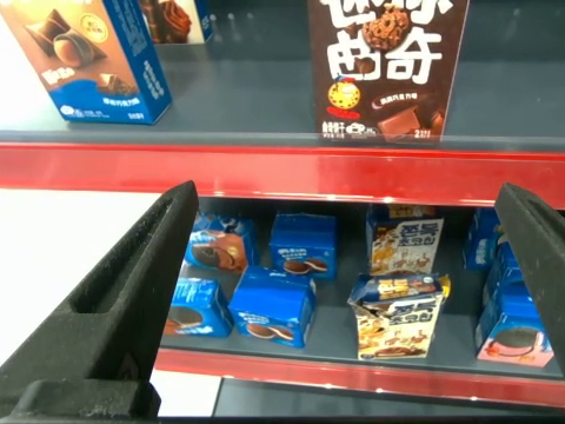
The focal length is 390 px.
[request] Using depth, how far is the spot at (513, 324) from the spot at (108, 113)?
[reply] Taking depth into account, the spot at (513, 324) and the spot at (108, 113) are 0.503 metres apart.
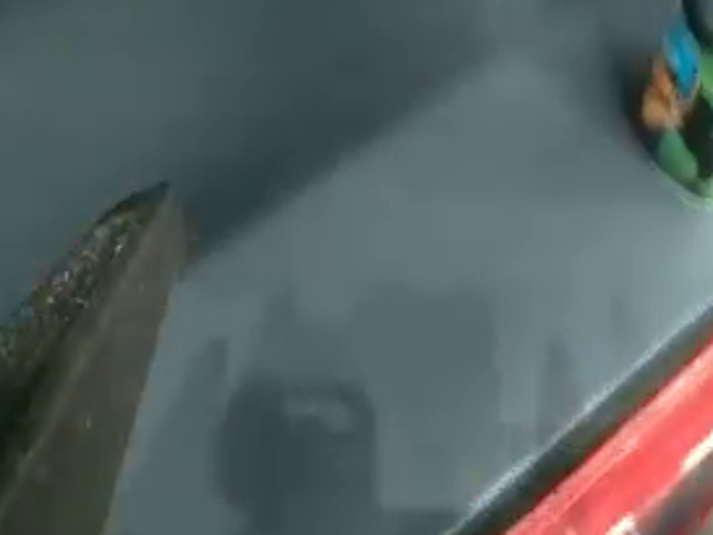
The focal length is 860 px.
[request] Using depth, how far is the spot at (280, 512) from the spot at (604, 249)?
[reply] Taking depth into account, the spot at (280, 512) and the spot at (604, 249) are 0.130 metres apart.
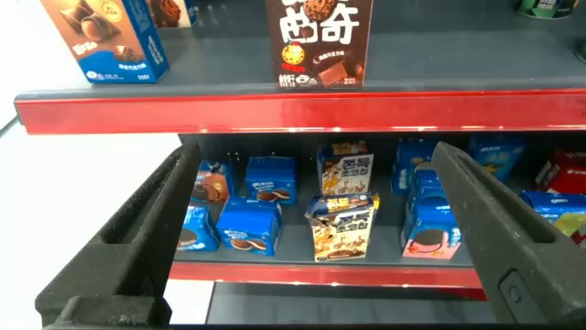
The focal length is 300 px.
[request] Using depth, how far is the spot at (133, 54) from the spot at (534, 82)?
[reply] Taking depth into account, the spot at (133, 54) and the spot at (534, 82) are 0.410 metres apart.
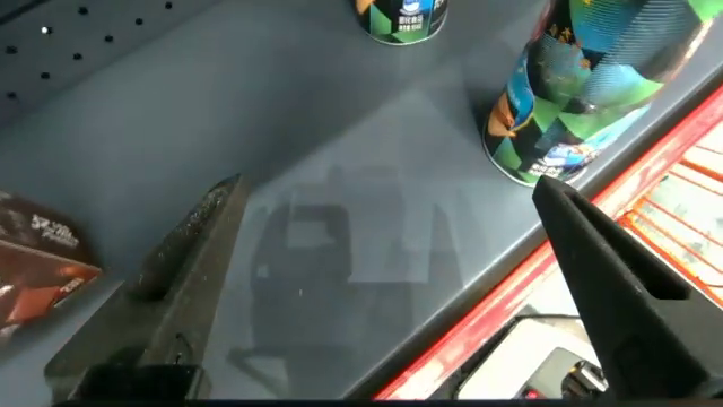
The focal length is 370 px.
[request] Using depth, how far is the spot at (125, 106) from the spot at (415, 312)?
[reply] Taking depth into account, the spot at (125, 106) and the spot at (415, 312) are 0.233 metres apart.
